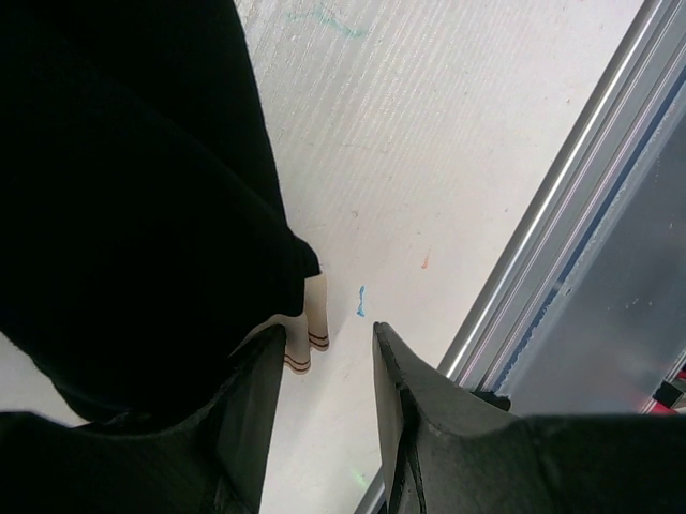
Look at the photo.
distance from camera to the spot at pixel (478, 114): 16.7 cm.
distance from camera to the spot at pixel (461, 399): 8.2 cm.
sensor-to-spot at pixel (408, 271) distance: 18.7 cm.
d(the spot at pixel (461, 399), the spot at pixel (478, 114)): 12.5 cm.
